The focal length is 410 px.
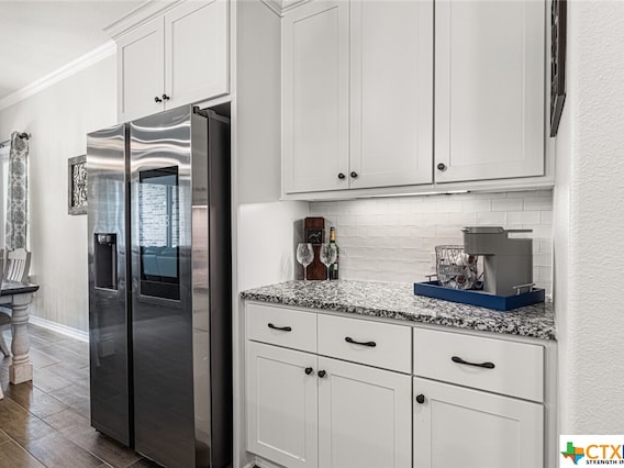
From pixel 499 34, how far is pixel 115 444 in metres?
2.81

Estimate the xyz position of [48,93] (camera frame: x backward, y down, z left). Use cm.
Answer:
(-459, -159, 300)

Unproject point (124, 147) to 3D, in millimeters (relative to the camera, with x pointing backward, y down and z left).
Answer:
(-2177, -464, 1008)

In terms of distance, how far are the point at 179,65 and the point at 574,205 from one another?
2.06 meters

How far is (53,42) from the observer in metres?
3.63

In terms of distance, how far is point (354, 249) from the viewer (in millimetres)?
2432

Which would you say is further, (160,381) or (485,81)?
(160,381)

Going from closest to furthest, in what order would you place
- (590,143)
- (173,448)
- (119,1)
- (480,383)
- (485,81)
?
(590,143)
(480,383)
(485,81)
(173,448)
(119,1)

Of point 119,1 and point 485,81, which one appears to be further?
point 119,1

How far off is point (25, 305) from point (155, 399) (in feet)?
6.19

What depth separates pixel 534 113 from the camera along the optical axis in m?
1.57

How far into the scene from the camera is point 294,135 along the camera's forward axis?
2221 millimetres

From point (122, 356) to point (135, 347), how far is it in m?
0.13

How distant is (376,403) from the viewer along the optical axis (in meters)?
1.64

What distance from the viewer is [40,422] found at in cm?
254

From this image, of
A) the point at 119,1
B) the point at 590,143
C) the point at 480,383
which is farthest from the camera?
the point at 119,1

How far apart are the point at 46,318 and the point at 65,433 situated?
2920mm

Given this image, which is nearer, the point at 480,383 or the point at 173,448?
the point at 480,383

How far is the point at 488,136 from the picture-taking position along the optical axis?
66.2 inches

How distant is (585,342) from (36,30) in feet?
14.0

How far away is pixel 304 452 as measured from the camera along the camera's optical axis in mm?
1838

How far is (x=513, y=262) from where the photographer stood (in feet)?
5.40

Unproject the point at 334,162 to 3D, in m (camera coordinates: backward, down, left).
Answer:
(-2.10, -0.37, -0.11)
